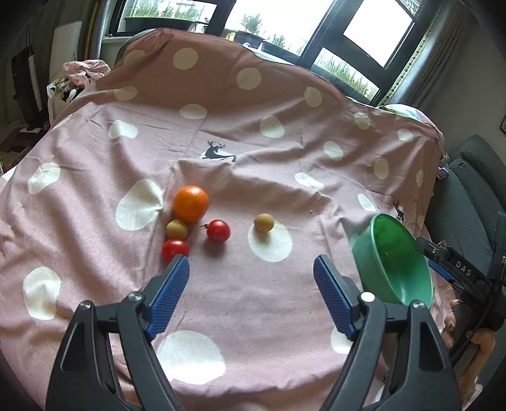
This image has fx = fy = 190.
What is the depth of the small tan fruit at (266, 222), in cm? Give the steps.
Physical span ≈ 2.7 cm
Opposite edges: (254, 221), (273, 224)
Span in the image = √((273 − 254)² + (224 − 221)²) = 19 px
Distance from the camera = focal length × physical span ÷ span in the image = 190 × 2.7 ÷ 19 = 27.0 cm
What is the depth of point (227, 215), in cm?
27.1
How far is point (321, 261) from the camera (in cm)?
10.5
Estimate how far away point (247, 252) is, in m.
0.25
